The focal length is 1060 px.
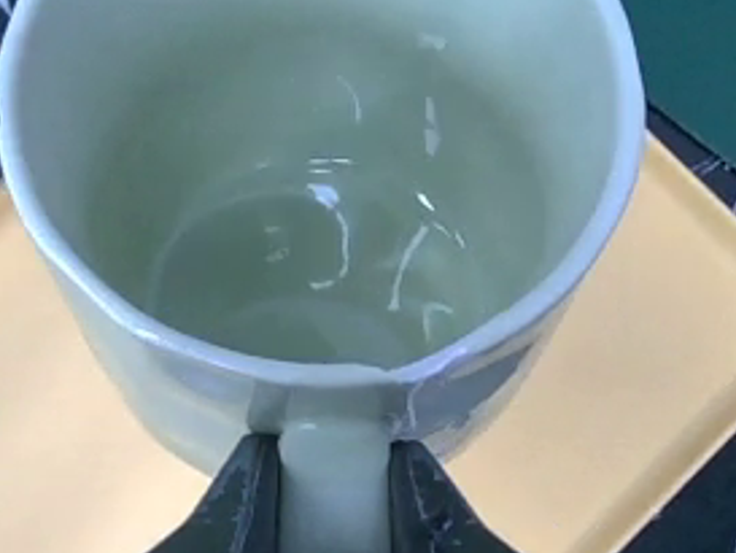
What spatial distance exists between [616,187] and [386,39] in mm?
64

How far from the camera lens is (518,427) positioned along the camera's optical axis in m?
0.341

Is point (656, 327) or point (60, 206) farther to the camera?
point (656, 327)

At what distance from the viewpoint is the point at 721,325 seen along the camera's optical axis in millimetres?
347

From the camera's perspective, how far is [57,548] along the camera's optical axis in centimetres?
33.3

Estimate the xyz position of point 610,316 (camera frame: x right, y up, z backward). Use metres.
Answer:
(0.079, -0.013, -0.347)

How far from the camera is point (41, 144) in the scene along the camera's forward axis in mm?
152

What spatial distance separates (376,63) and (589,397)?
0.598 feet

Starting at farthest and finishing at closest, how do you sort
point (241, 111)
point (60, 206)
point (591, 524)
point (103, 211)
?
point (591, 524) → point (241, 111) → point (103, 211) → point (60, 206)

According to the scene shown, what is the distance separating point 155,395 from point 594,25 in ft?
0.270

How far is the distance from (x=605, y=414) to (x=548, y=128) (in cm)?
18.9

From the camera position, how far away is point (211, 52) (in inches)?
7.33

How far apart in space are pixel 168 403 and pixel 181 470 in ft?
0.642

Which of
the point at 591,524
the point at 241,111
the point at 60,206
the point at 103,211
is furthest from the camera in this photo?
the point at 591,524

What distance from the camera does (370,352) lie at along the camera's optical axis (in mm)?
207

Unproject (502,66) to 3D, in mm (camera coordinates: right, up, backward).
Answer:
(22, 35, -178)

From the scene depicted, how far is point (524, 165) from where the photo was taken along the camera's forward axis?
184mm

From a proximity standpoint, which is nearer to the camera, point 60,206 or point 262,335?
point 60,206

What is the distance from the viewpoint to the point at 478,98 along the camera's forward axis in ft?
0.612

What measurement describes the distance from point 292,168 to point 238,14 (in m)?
0.038

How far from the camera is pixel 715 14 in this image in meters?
0.366

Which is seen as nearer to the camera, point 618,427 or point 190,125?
point 190,125

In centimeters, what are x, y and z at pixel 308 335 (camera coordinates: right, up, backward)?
(-1.2, -1.2, -20.8)
